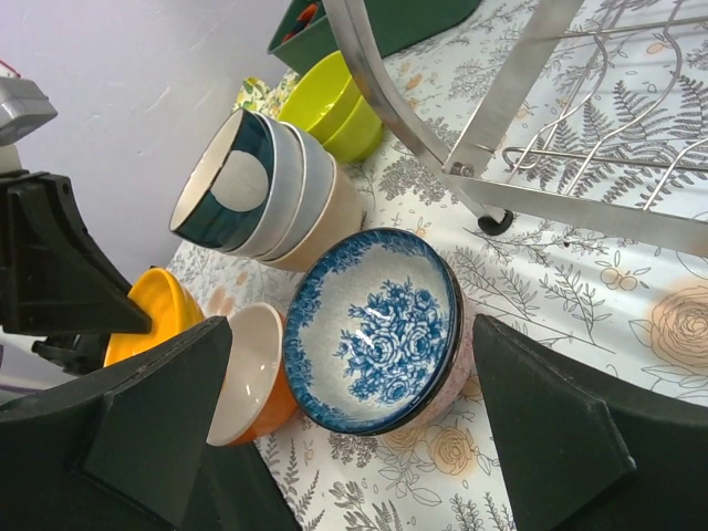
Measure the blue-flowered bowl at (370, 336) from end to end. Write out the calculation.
Actual size ≈ 11.6 cm
Edge pixels: (323, 425), (417, 237)
Apparent size = √((417 - 323)² + (425 - 237)²) = 210 px
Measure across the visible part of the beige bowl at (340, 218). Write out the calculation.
Actual size ≈ 9.1 cm
Edge pixels: (290, 270), (355, 188)
Apparent size = √((355 - 290)² + (270 - 188)²) = 105 px
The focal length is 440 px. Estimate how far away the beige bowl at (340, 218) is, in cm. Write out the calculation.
Distance from the camera = focal length · actual size / apparent size = 440 · 9.1 / 105 = 38.1 cm
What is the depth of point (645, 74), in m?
0.271
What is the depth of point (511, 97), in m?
0.262
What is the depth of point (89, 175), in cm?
71.2
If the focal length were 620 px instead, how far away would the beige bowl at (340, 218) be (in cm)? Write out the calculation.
Distance from the camera = focal length · actual size / apparent size = 620 · 9.1 / 105 = 53.7 cm
